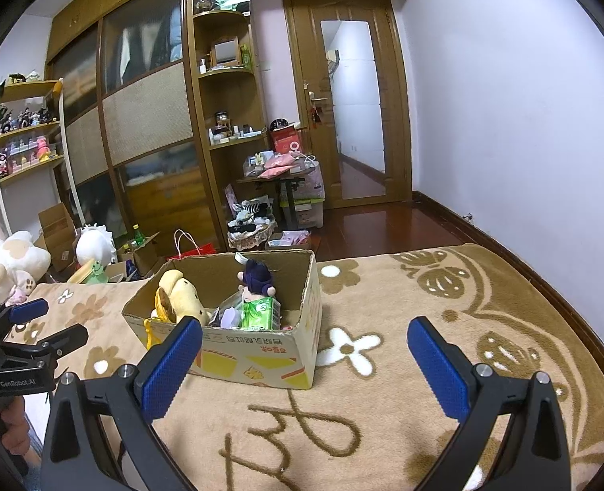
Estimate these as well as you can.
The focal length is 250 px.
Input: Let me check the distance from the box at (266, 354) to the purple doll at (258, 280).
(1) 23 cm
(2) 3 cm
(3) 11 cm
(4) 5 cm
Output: 3
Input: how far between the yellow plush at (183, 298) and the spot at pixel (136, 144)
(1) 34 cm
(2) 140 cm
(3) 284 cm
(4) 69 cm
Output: 2
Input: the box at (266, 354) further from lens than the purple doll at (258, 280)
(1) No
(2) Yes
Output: 1
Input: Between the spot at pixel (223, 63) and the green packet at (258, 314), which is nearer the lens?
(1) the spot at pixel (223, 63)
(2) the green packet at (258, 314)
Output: 2
